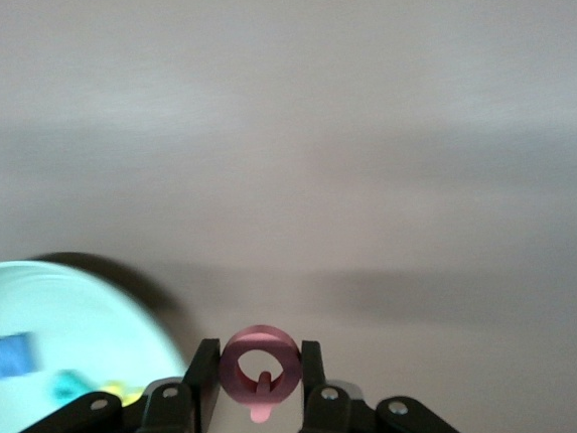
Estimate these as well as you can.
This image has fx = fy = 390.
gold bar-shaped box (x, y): not in the image
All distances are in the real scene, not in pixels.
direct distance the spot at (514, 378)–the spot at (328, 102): 0.214 metres
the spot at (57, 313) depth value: 0.267 metres
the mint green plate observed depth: 0.268 metres
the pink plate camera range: no pink plate in view
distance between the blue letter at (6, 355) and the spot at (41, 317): 0.040 metres
